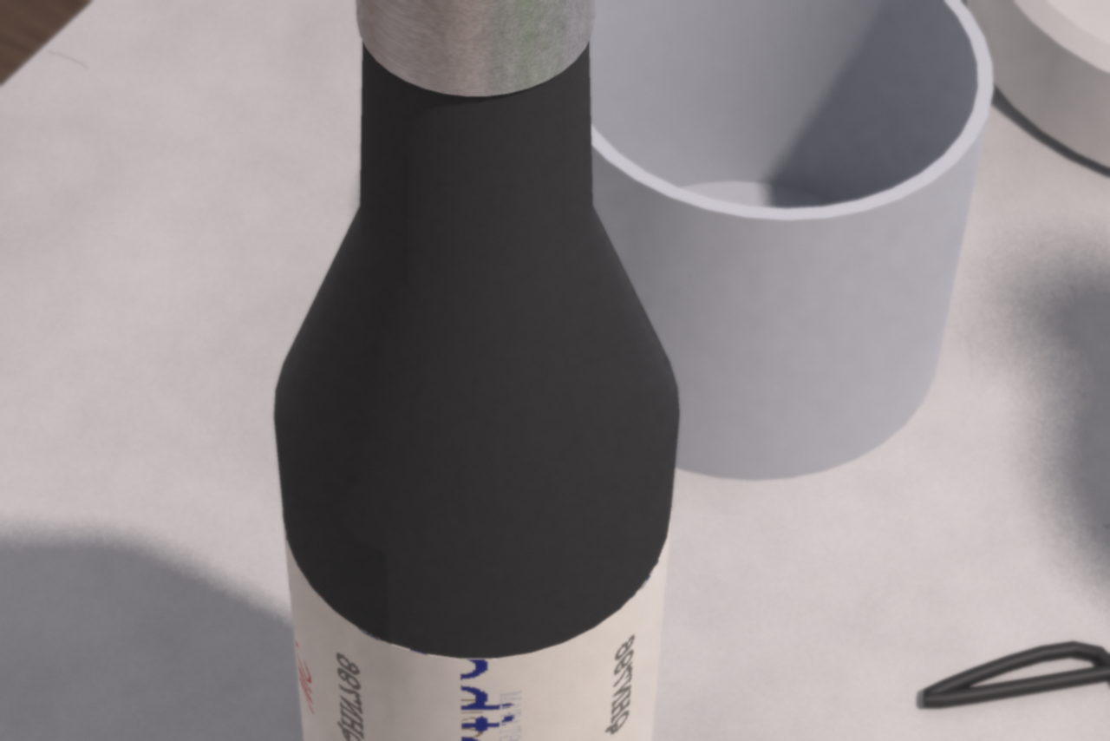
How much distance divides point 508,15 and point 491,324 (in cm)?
5.2

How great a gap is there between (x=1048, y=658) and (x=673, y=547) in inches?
3.13

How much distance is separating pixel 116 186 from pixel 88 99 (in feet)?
0.100

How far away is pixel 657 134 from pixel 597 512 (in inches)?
9.10

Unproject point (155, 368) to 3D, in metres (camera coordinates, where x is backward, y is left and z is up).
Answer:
(-0.571, 0.087, 0.000)

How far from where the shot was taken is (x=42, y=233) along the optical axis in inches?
23.50

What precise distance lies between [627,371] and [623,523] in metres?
0.023

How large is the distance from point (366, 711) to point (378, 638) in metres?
0.022

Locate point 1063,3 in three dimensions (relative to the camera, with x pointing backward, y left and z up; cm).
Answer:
(-60.3, -11.7, 8.5)

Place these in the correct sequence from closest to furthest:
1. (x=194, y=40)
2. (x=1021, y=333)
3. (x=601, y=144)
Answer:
(x=601, y=144) → (x=1021, y=333) → (x=194, y=40)

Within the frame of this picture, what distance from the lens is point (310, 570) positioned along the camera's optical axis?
15.33 inches

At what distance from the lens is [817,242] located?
50.0 centimetres

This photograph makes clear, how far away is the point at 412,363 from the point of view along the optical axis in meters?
0.353

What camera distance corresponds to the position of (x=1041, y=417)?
567 mm

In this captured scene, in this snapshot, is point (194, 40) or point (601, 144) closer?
point (601, 144)

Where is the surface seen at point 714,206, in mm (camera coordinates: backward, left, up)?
(-496, -30, 31)

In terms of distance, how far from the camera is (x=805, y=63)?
0.576 m

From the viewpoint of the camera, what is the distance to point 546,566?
1.216 feet

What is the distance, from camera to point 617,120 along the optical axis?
575mm

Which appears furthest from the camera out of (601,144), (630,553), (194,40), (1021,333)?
(194,40)

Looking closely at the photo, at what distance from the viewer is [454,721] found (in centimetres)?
39.8

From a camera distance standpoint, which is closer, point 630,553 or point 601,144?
point 630,553
